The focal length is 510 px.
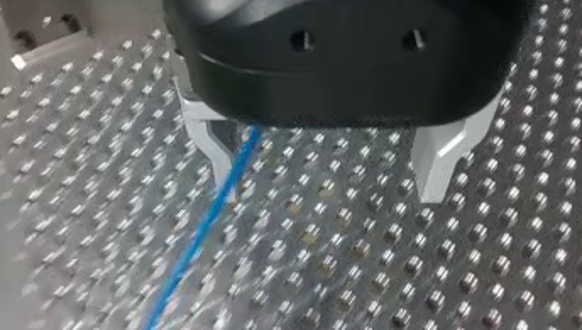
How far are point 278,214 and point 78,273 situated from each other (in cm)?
10.9

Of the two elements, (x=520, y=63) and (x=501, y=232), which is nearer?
(x=501, y=232)

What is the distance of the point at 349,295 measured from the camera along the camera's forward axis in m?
0.262

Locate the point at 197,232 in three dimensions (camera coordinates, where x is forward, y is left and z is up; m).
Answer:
(0.278, 0.051, -0.037)

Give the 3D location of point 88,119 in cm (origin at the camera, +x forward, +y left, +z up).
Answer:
(31.5, 12.4, 2.8)

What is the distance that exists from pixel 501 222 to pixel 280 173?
124mm

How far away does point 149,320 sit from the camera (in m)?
0.258

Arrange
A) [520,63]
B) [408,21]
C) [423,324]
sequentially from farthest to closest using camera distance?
[520,63], [423,324], [408,21]

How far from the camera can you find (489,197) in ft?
0.937

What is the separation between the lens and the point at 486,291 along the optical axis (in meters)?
0.262

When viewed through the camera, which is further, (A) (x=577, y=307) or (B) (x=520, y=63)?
(B) (x=520, y=63)

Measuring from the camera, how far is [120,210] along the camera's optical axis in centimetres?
28.6

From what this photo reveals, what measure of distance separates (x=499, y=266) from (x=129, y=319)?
0.629 ft

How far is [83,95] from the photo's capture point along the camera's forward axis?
324 mm

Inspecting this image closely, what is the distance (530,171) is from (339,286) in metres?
0.128

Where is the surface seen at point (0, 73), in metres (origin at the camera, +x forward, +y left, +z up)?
(0.333, 0.187, 0.059)

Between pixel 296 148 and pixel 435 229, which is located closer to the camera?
pixel 435 229

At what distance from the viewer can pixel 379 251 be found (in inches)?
10.73

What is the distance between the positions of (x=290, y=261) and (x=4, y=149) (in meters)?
0.183

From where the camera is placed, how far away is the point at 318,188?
29.0 cm

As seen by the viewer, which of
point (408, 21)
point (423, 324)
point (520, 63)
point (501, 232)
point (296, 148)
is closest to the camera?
point (408, 21)

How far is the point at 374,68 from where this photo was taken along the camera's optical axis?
0.084 metres

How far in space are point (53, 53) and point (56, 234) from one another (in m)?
0.129
